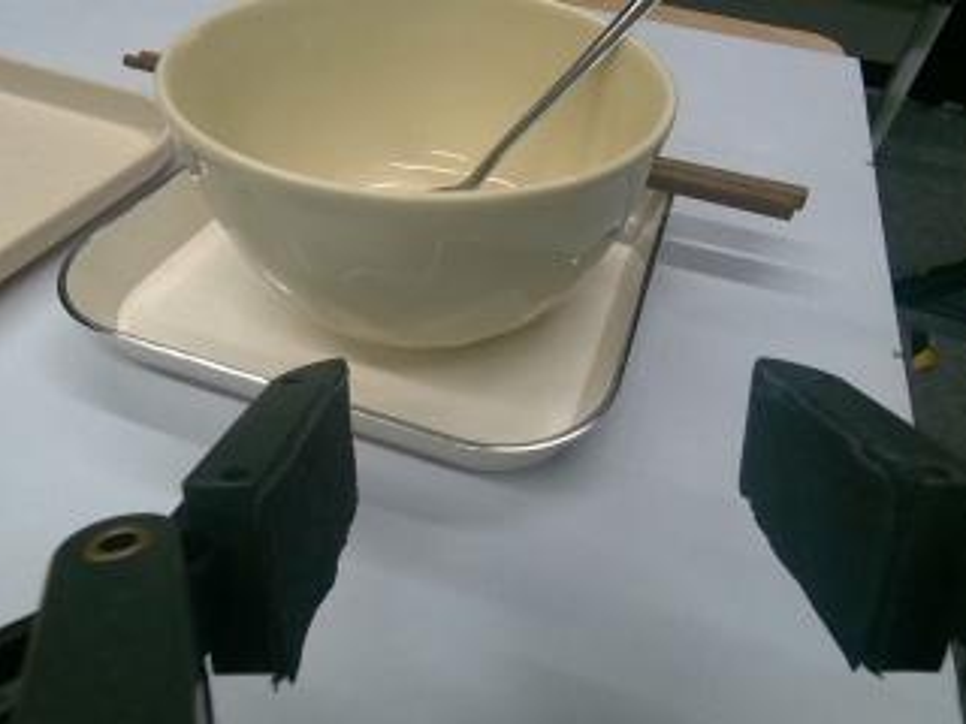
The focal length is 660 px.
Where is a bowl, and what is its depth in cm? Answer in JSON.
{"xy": [339, 101], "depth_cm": 20.2}
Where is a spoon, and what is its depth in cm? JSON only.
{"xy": [617, 28], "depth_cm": 17.7}
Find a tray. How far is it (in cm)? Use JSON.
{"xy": [484, 405], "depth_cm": 17.5}
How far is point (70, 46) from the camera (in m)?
0.306
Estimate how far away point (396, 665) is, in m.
0.128
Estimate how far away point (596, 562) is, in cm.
14.7
